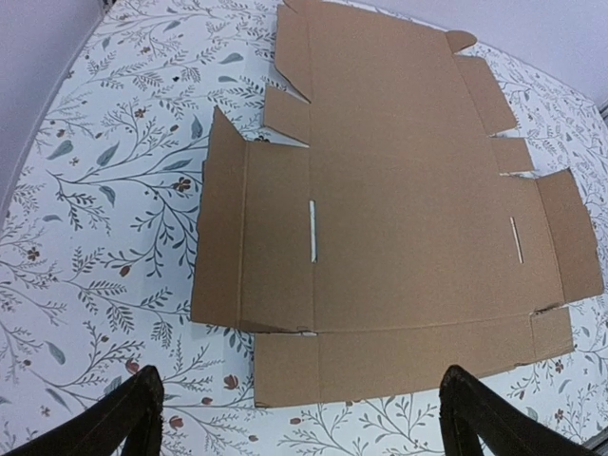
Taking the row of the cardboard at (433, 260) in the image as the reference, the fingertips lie below it.
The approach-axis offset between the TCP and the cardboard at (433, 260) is 0.197 m.
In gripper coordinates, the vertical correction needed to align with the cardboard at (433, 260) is 0.074 m down.
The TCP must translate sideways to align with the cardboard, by 0.130 m to the right.
